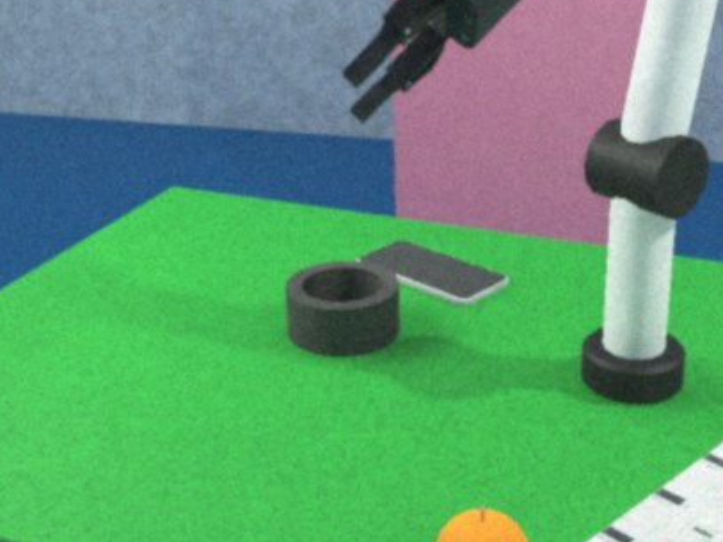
Operator: Order the surface at (x=302, y=295) and the surface at (x=453, y=258) by distance to the camera: which is closest?
Robot: surface at (x=302, y=295)
Operator: how far apart the surface at (x=302, y=295) and the phone seen at (x=437, y=272)
Give it in inches. Leave out the unit.
Robot: 7.4
Operator: Of the phone seen at (x=437, y=272) and the surface at (x=690, y=477), which has the smaller depth?
Robot: surface at (x=690, y=477)
Operator: Range to the surface at (x=274, y=327)? Give it in inches. Leave out the unit.
Robot: 43.2
Operator: what depth is the surface at (x=343, y=281) at
Give it in inches. Leave out the unit.
Robot: 43.7
